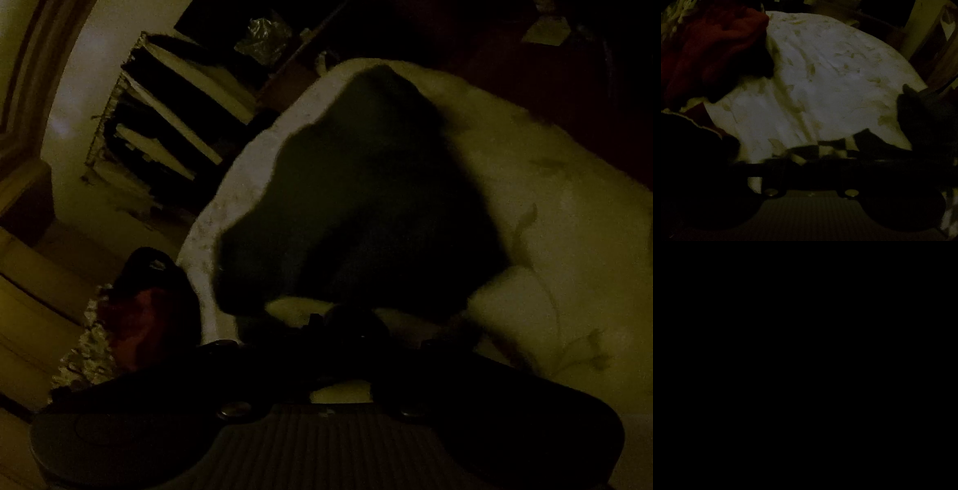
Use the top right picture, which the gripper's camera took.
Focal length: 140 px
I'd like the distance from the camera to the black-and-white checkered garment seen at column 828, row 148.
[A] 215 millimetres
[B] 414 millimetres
A
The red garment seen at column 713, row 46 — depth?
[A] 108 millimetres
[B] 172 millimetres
B
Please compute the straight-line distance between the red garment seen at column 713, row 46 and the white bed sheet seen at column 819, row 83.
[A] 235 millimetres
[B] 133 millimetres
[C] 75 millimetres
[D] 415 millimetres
A
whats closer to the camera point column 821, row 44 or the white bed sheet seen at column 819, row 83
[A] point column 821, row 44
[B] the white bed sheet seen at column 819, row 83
B
